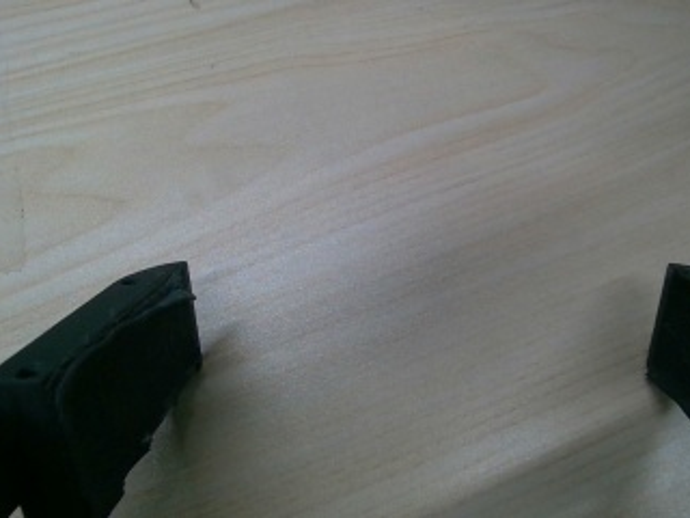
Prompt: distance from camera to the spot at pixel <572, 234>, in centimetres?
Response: It's about 11 centimetres away.

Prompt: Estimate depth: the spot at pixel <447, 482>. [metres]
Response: 0.09 metres.

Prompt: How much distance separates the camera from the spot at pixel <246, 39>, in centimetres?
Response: Looks like 15 centimetres.

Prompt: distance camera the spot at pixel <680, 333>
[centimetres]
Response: It's 7 centimetres away.

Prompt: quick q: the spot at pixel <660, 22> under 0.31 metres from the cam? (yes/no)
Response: Yes.

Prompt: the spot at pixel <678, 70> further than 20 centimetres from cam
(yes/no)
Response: No.

